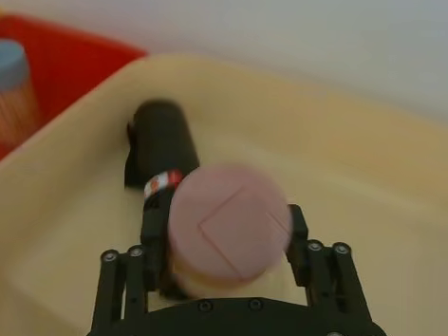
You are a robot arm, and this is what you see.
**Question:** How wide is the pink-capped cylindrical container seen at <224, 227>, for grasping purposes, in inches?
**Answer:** I'd say 2.0 in.

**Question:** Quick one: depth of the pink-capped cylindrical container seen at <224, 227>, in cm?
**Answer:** Close to 15.3 cm.

